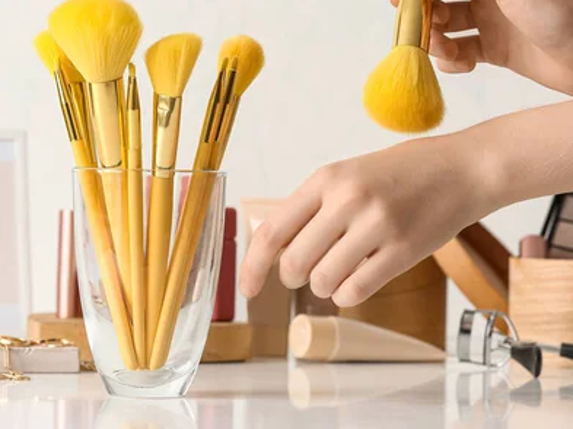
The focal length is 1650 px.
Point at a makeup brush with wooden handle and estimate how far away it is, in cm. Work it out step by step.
Location: (89, 199)
Edge pixels: (48, 32), (133, 368)
Span in the image = √((133 - 48)² + (368 - 32)²) = 347 px
Actual span ≈ 18.1 cm
Distance from the camera = focal length · actual span / span in the image = 1650 · 18.1 / 347 = 86.1 cm
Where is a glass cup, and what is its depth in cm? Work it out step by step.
Location: (158, 273)
Edge pixels: (146, 396), (149, 171)
Span in the image = √((149 - 146)² + (396 - 171)²) = 225 px
Actual span ≈ 11.7 cm
Distance from the camera = focal length · actual span / span in the image = 1650 · 11.7 / 225 = 85.8 cm
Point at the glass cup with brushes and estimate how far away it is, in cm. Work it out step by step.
Location: (114, 188)
Edge pixels: (126, 2), (158, 396)
Span in the image = √((158 - 126)² + (396 - 2)²) = 395 px
Actual span ≈ 20.6 cm
Distance from the camera = focal length · actual span / span in the image = 1650 · 20.6 / 395 = 86.1 cm
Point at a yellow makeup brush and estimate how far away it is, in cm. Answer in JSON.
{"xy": [104, 69], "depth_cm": 85.4}
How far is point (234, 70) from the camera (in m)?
0.890
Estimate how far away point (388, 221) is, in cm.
70.1
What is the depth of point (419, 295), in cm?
118.6
